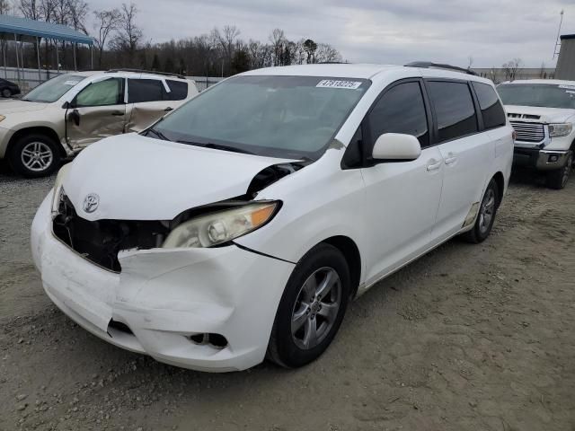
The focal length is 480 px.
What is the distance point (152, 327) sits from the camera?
2293 millimetres

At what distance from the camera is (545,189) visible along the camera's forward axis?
29.3 ft

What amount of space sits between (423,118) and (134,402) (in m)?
2.89

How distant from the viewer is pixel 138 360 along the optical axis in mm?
2914

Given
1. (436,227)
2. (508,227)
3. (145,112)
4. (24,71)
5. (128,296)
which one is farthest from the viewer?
(24,71)

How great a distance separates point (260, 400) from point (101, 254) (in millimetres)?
1185

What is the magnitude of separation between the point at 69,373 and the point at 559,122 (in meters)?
8.84

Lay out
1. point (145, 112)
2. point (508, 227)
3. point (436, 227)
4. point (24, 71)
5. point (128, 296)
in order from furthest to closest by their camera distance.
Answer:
1. point (24, 71)
2. point (145, 112)
3. point (508, 227)
4. point (436, 227)
5. point (128, 296)

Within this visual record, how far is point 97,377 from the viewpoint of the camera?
2.74 metres

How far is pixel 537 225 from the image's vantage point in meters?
6.38

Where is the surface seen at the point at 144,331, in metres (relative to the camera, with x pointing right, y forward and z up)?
(-0.69, 2.31, -0.56)

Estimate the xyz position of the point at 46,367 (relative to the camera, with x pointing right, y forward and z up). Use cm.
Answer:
(-141, 279, -89)

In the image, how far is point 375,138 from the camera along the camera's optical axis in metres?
3.22

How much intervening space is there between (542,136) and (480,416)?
739 cm

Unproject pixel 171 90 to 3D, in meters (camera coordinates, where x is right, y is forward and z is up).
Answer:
(-2.21, 9.08, 2.38)

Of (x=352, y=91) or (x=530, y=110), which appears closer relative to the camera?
(x=352, y=91)

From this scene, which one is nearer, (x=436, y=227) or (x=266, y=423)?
(x=266, y=423)

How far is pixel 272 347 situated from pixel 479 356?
1.48 meters

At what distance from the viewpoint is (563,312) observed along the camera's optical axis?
12.8ft

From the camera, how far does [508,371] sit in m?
3.04

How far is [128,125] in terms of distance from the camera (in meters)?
8.39

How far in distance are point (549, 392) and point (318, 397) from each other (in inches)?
55.3

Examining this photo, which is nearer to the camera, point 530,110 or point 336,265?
point 336,265
